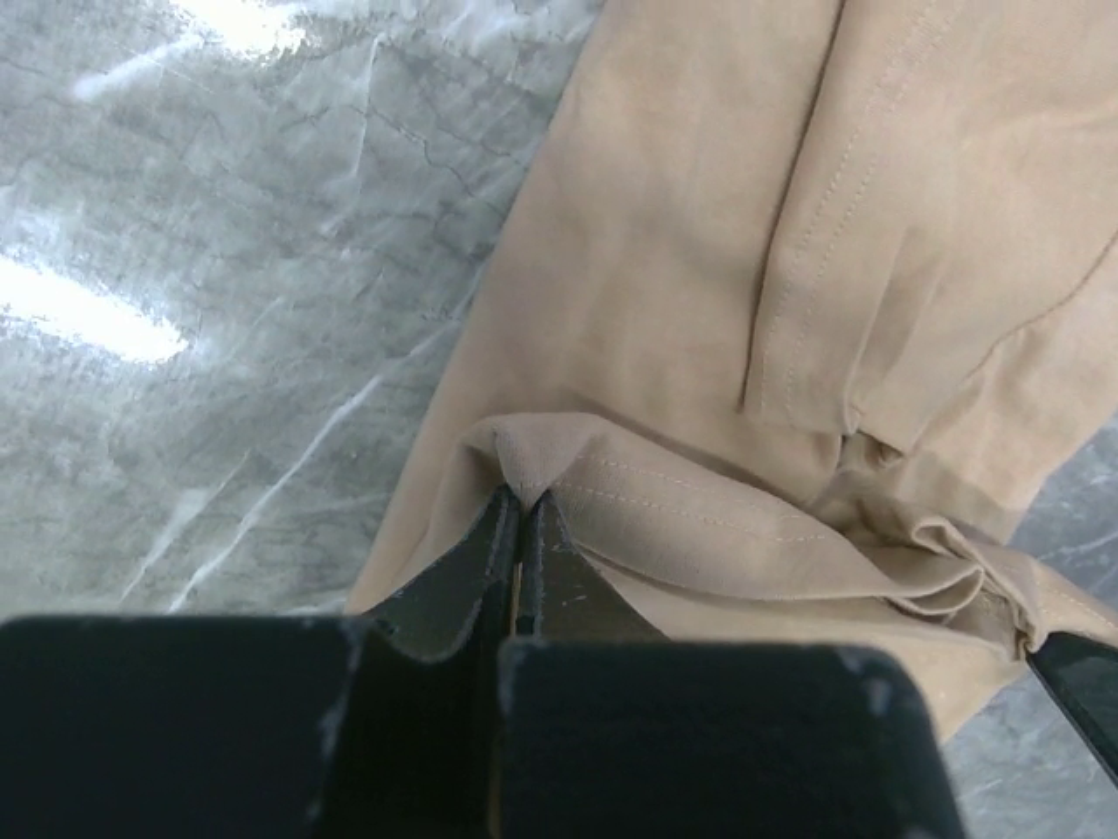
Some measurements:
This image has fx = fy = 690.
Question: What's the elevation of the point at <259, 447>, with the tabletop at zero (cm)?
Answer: Measured up from the tabletop, the point at <259, 447> is at 0.0cm.

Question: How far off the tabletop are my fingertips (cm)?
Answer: The tool tip's height over the tabletop is 3.5cm.

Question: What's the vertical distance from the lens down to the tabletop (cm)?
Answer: The lens's height over the tabletop is 16.0cm.

